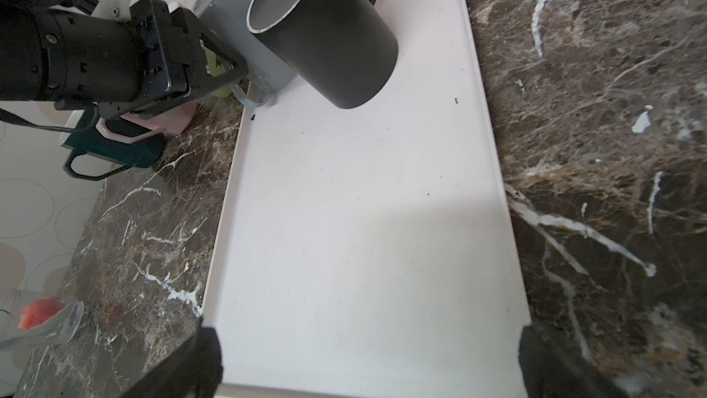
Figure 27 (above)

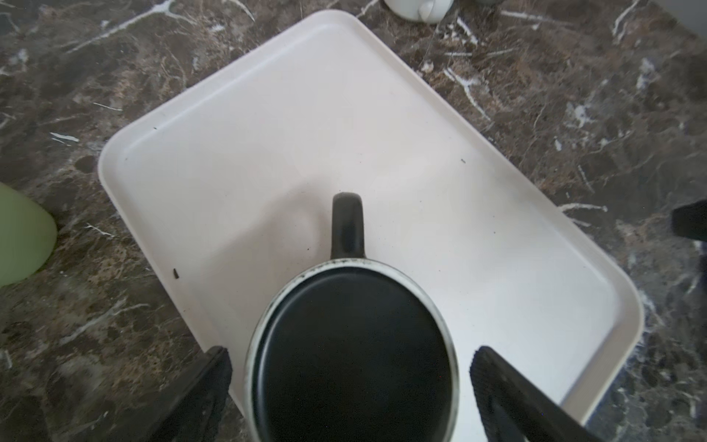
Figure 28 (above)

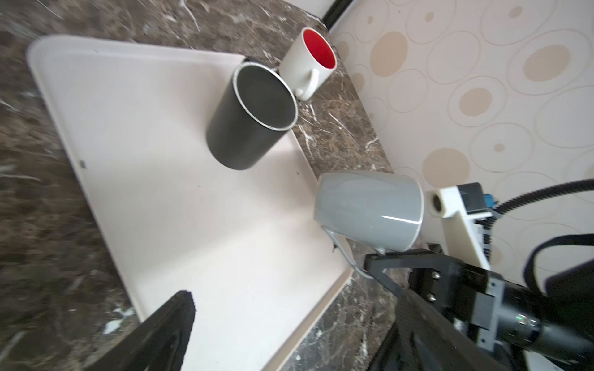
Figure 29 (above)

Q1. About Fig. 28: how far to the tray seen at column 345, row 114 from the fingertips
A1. 8.0 inches

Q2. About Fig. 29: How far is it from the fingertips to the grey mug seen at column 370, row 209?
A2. 5.4 inches

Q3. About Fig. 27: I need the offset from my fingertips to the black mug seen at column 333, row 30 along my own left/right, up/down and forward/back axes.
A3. 1.0 inches to the left, 2.7 inches up and 6.8 inches forward

